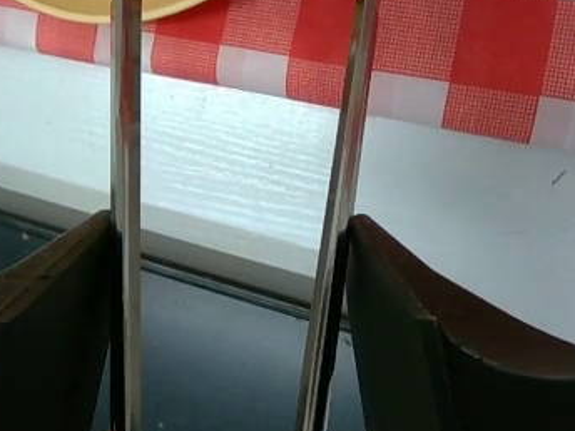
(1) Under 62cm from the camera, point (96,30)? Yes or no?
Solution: yes
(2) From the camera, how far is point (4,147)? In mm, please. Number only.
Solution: 303
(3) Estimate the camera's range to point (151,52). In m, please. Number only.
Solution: 0.253
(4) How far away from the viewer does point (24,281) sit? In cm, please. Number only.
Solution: 10.1
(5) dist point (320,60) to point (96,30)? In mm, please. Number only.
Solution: 96
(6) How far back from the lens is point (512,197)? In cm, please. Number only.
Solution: 24.0
